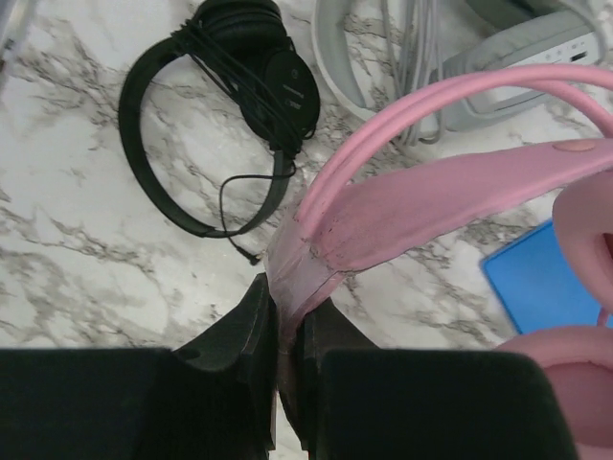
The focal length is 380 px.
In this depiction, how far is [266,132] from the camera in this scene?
0.934 ft

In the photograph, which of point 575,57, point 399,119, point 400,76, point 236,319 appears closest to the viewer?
point 236,319

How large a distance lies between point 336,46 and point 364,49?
44 mm

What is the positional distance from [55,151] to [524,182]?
37.0 cm

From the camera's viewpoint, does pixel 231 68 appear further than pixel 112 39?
No

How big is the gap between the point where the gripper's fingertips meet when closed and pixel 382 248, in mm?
49

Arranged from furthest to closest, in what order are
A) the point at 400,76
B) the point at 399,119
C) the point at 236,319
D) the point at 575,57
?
the point at 400,76 > the point at 575,57 > the point at 399,119 > the point at 236,319

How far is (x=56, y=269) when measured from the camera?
13.60 inches

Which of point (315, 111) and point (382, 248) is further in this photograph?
point (315, 111)

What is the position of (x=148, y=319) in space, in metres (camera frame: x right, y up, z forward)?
(-0.152, -0.080, 0.353)

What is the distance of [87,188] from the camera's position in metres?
0.34

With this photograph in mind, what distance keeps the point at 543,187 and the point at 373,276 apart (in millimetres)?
238

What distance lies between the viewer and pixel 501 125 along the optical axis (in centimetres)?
33.9

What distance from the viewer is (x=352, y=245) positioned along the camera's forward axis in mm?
114

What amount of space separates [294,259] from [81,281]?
314 mm

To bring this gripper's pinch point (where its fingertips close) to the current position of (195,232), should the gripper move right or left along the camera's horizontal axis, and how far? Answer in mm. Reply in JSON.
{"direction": "left", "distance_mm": 89}

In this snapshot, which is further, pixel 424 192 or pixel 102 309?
pixel 102 309

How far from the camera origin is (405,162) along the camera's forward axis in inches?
13.41

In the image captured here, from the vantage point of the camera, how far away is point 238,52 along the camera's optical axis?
267mm

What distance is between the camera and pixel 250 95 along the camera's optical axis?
269 millimetres

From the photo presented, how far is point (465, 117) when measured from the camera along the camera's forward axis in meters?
0.26

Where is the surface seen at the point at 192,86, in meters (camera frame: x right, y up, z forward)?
(-0.104, 0.130, 0.329)

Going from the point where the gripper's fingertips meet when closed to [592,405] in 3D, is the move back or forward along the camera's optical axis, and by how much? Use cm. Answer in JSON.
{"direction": "forward", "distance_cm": 3.7}

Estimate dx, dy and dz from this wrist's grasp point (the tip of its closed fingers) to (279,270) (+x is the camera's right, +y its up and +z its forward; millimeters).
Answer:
(-3, 8, -33)

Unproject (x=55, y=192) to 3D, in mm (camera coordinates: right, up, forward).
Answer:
(-231, 39, 337)

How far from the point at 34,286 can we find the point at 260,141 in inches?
9.84

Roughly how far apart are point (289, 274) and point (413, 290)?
10.50 inches
